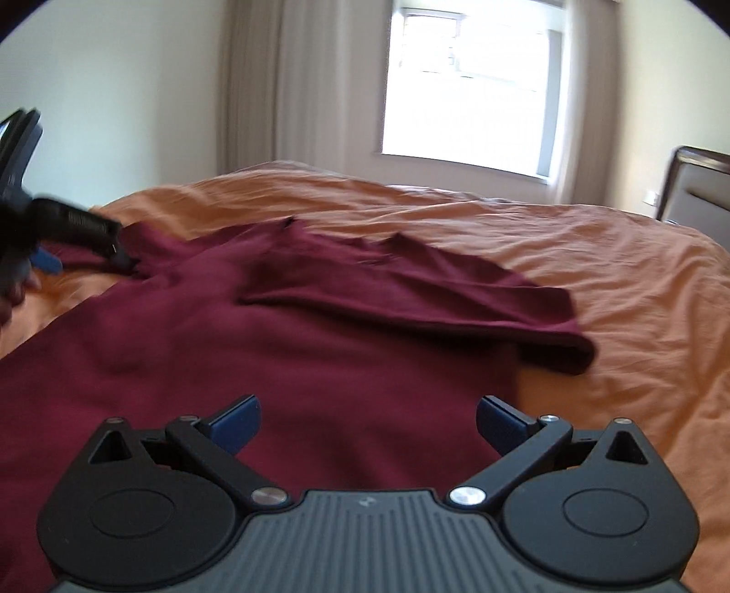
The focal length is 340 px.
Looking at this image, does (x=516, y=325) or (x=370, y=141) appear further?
(x=370, y=141)

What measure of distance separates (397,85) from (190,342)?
289.0 centimetres

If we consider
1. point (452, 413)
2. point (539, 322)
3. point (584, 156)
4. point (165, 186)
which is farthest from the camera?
point (584, 156)

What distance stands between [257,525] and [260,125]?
3.02 meters

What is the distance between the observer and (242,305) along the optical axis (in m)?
0.30

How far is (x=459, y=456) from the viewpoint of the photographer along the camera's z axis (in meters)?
0.17

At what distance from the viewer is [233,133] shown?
2459 mm

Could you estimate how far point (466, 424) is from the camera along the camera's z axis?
0.638 ft

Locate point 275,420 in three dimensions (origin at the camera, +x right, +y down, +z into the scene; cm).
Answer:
(-5.5, 6.2, 19.0)

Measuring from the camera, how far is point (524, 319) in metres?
0.30

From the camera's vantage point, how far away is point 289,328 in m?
0.27

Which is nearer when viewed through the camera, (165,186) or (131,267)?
(131,267)

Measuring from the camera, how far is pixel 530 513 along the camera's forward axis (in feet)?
0.16

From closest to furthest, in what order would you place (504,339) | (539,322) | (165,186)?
(504,339) → (539,322) → (165,186)

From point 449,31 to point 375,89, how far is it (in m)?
0.93

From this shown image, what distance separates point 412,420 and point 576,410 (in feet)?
0.42

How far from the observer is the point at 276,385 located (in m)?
0.22

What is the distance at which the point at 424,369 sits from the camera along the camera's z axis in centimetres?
24.3

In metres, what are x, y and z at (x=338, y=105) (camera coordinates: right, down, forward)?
(-0.234, -1.650, 2.270)

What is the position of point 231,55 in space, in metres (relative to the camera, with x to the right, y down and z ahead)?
(-1.191, -2.261, 2.093)

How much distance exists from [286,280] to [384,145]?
2629 mm

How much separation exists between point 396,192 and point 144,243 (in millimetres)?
510

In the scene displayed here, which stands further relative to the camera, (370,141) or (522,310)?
(370,141)
